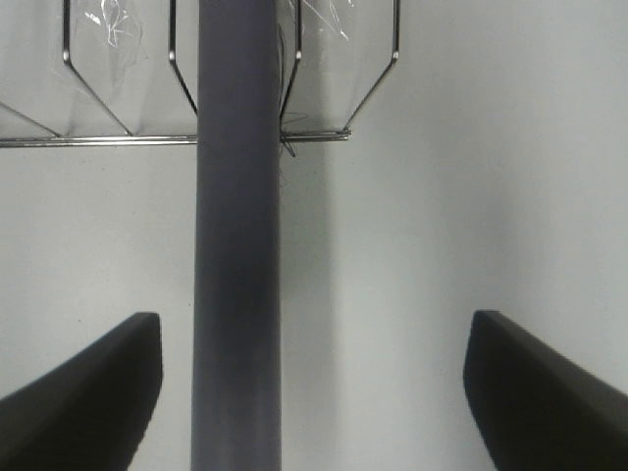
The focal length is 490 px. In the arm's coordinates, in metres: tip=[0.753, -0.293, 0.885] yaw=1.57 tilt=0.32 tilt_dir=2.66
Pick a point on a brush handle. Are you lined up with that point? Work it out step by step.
Brush handle: at (236, 256)
Where the gripper would land: (266, 254)
Offset right in the picture ≈ -0.018 m
Offset up in the picture ≈ 0.016 m
Picture right, in the arm's axes = (cos(yaw), sin(yaw)) = (cos(1.57), sin(1.57)) = (0.001, 1.000)
Picture up, in the arm's axes = (-sin(yaw), cos(yaw)) = (-1.000, 0.001)
Move = offset right * picture right + offset up * picture up = -0.018 * (0.001, 1.000) + 0.016 * (-1.000, 0.001) = (-0.016, -0.018) m
New position = tip + move = (0.753, -0.293) + (-0.016, -0.018) = (0.737, -0.311) m
Length of the move = sqrt((-0.016)^2 + (-0.018)^2) = 0.024 m
Lined up (within 0.02 m)? 0.024 >= 0.02, so no
